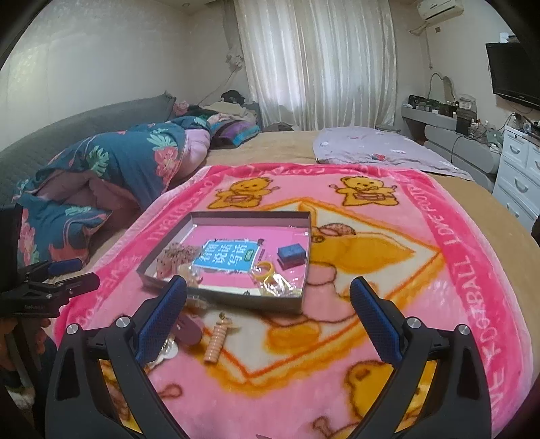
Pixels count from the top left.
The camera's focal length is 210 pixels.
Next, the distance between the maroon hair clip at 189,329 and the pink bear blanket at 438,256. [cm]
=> roughly 44.9 centimetres
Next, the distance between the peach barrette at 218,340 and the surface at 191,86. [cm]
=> roughly 305.1 centimetres
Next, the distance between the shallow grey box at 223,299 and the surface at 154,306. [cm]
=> roughly 21.4 centimetres
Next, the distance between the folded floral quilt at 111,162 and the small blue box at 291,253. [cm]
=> roughly 57.6 centimetres
